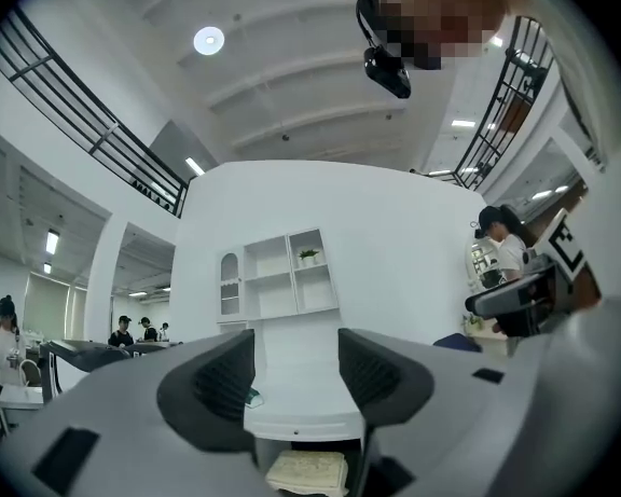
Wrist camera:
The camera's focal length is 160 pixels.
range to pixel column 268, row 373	116.7 centimeters.
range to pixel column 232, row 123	357.6 centimeters.
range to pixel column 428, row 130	355.6 centimeters.
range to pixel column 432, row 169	468.0 centimeters.
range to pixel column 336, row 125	407.1 centimeters.
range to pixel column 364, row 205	156.8 centimeters.
